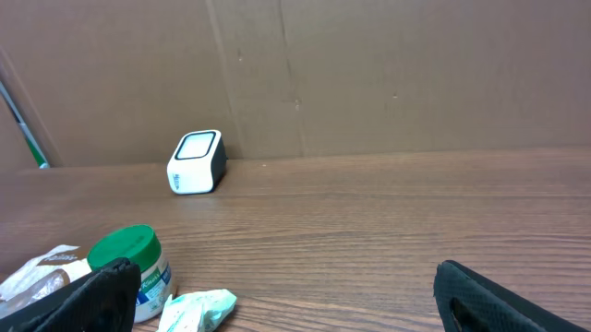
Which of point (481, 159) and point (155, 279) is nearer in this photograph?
point (155, 279)

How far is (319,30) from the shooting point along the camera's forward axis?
545 mm

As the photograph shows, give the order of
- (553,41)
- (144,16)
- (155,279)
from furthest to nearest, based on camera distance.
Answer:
1. (144,16)
2. (553,41)
3. (155,279)

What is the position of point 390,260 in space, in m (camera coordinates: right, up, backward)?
(0.112, -0.110, -0.343)

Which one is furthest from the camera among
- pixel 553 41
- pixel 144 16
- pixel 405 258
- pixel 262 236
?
pixel 144 16

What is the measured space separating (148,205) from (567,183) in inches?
26.56

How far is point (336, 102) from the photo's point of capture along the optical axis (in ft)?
1.960

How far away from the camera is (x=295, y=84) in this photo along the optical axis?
603mm

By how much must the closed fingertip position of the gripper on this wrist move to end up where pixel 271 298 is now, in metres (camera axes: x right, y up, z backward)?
(-0.022, -0.108, -0.224)

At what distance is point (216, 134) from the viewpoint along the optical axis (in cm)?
61.1

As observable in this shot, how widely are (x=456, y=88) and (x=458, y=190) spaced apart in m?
0.196

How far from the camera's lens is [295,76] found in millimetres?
595

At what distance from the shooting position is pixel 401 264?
1.097 ft

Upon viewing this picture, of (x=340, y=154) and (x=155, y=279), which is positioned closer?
(x=155, y=279)

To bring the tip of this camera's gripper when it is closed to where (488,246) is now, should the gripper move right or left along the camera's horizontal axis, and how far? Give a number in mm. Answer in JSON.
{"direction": "right", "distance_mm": 222}

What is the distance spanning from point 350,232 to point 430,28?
1.206ft

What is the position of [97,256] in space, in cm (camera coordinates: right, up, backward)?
(-19.5, -9.2, -29.6)

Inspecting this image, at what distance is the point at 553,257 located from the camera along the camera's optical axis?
310mm

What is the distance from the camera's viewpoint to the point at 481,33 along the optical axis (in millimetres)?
481

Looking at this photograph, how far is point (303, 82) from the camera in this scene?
597mm

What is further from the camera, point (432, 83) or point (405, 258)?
point (432, 83)

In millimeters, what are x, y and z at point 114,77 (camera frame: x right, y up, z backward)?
(-431, 210, -721)

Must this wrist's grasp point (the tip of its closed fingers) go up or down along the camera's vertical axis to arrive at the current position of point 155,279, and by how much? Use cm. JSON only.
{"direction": "down", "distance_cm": 8.6}

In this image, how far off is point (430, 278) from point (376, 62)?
0.385 m

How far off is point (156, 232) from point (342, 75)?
0.428 m

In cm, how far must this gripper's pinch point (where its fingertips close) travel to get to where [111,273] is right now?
5.0

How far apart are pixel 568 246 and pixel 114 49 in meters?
0.872
